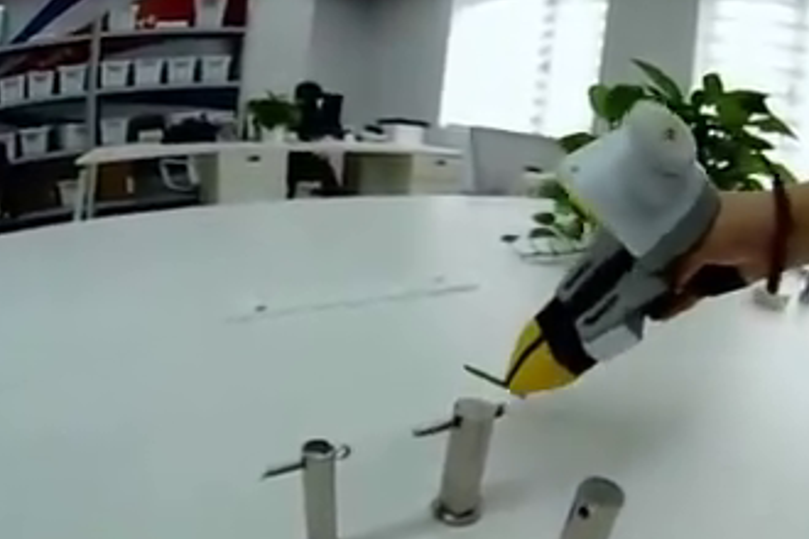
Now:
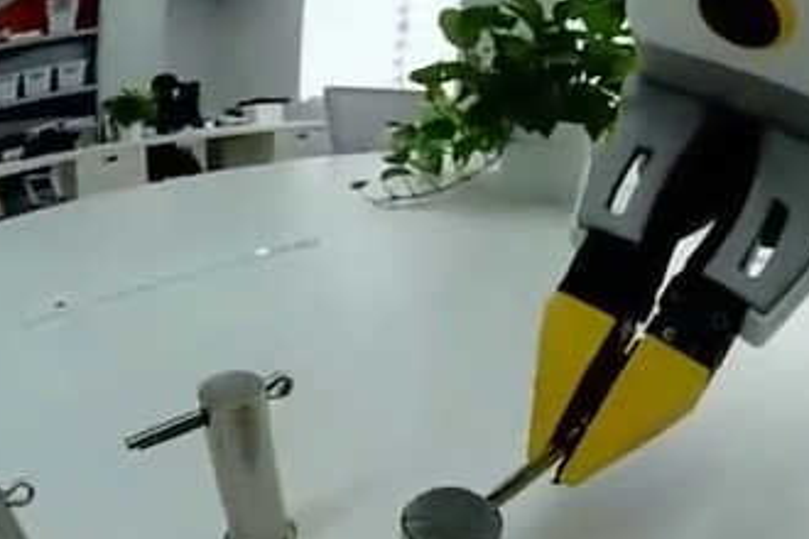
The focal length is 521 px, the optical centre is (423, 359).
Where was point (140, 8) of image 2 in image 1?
[287, 14]
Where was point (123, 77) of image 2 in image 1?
[268, 79]
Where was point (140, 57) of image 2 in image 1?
[285, 62]
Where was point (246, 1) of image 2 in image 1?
[392, 21]
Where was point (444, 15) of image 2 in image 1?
[593, 90]
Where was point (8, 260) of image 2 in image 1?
[190, 254]
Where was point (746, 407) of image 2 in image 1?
[791, 474]
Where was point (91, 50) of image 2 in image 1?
[236, 47]
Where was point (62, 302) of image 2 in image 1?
[260, 307]
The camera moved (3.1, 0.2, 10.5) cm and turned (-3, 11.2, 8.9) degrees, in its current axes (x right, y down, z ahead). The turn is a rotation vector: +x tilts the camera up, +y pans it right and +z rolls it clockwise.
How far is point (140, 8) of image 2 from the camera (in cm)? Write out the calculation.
Match in image 1: (287, 14)
Lens distortion: too large to triangulate
Depth by eye ≈ 368.2 cm
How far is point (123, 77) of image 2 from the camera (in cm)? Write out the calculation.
Match in image 1: (268, 79)
Lens distortion: too large to triangulate
Depth by eye ≈ 386.6 cm
